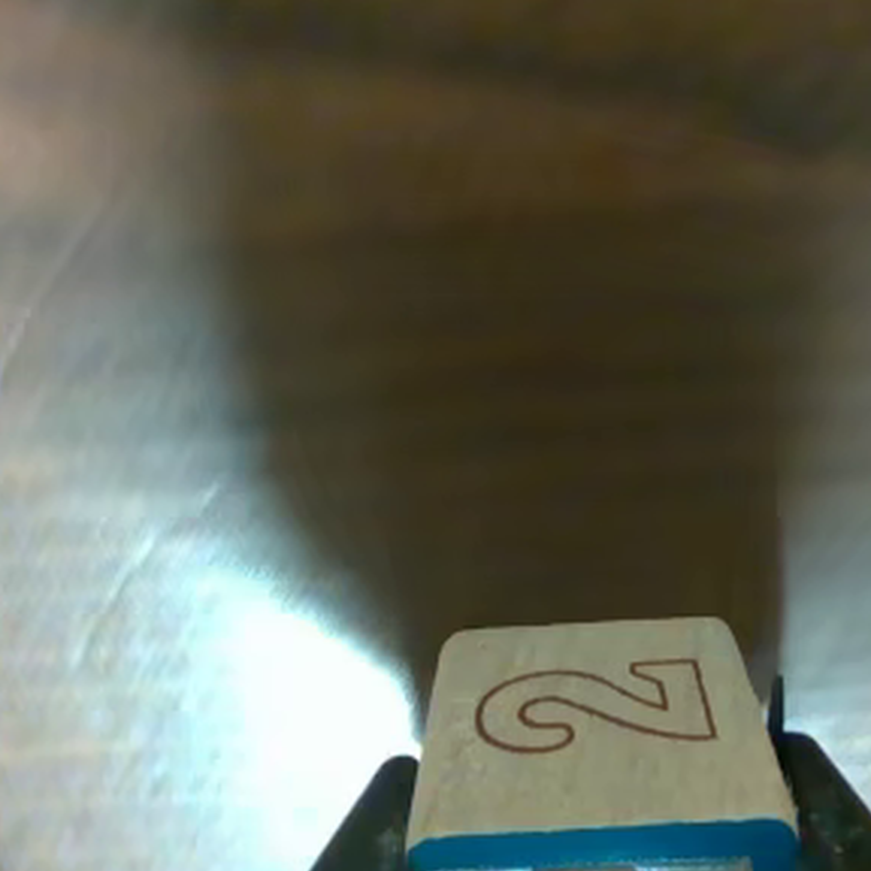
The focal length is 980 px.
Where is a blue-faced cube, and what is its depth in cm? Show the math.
Location: (600, 818)
Endpoints: (412, 822), (793, 822)
Apparent span = 793 - 412 = 381 px
True span ≈ 3.0 cm
Distance = focal length × true span / apparent span = 980 × 3.0 / 381 = 7.7 cm
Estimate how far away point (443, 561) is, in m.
0.096
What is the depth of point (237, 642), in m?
0.100
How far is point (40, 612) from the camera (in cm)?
9.8
